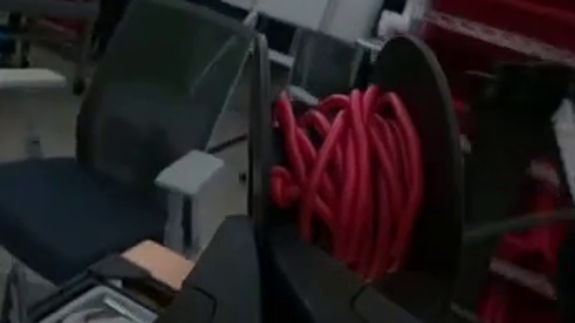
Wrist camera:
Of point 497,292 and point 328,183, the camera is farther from point 497,292.
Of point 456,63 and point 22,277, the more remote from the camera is point 456,63.
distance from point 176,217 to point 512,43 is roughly 1.09 metres
